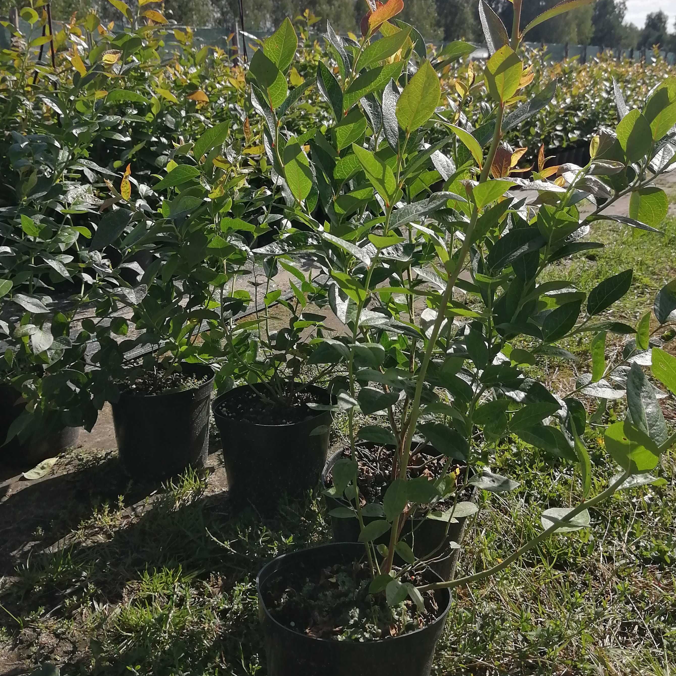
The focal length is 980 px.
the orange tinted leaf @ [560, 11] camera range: 808 mm.
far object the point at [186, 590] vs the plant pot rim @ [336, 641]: The point at [186, 590].
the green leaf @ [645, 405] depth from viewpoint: 802 mm.
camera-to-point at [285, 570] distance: 1062 mm.
